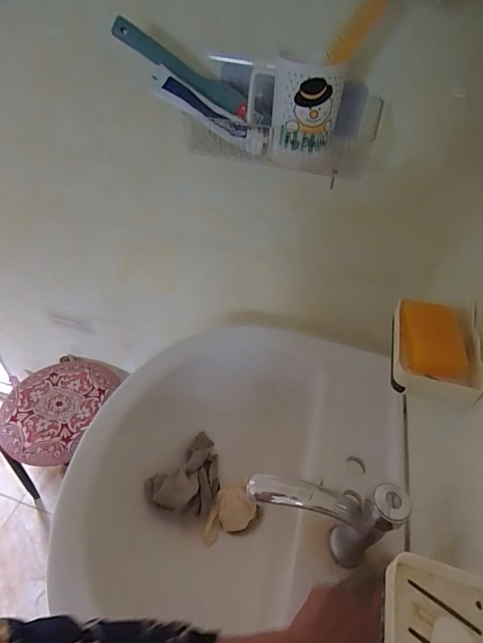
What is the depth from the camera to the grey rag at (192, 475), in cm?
60.7
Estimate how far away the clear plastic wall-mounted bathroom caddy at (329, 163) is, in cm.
48.9
